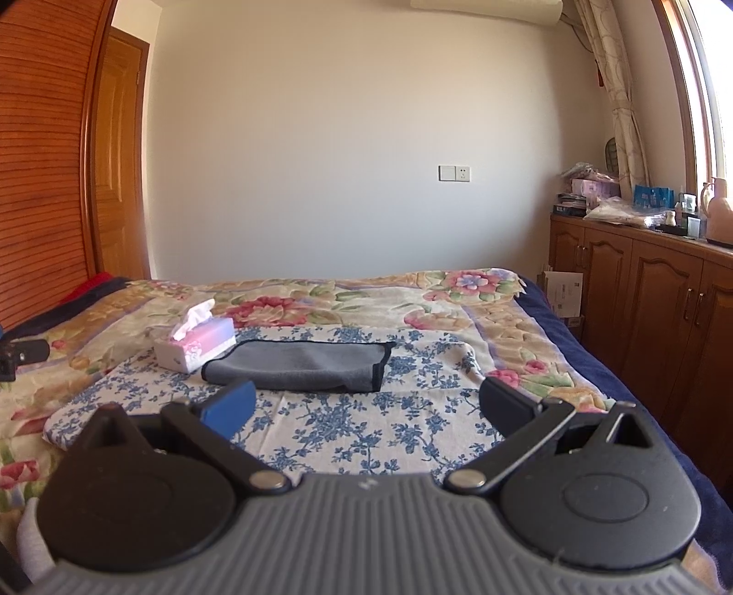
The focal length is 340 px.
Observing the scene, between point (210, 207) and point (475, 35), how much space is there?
185.7 centimetres

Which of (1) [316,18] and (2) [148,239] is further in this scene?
(2) [148,239]

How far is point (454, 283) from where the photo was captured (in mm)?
1052

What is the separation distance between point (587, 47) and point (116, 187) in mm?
2966

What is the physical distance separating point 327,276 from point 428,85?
121.6 centimetres

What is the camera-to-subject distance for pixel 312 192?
69.34 inches

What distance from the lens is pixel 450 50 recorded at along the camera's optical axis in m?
1.47

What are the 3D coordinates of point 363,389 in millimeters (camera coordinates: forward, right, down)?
(465, -9, 124)

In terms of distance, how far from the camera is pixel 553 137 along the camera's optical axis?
156.2 cm

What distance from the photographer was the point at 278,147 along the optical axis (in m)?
1.69

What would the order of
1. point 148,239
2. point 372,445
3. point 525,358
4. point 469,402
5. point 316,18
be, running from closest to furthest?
point 372,445
point 469,402
point 525,358
point 316,18
point 148,239

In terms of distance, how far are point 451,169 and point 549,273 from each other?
75.3 cm

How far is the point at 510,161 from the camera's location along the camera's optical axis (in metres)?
1.64

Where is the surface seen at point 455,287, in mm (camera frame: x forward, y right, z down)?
(1028, 263, -42)

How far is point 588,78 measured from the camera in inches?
55.13

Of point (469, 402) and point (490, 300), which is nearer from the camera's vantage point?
point (469, 402)

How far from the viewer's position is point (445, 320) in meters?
0.80

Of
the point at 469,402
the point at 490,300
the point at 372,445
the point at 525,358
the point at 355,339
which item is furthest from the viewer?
the point at 490,300

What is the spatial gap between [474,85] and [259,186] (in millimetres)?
1332

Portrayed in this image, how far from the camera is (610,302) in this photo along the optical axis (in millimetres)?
1161

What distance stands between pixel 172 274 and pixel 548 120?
2501 millimetres

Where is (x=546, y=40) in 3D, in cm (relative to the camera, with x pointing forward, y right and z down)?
(136.4, 105.6, -155.5)

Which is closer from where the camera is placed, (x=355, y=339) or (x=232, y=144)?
(x=355, y=339)
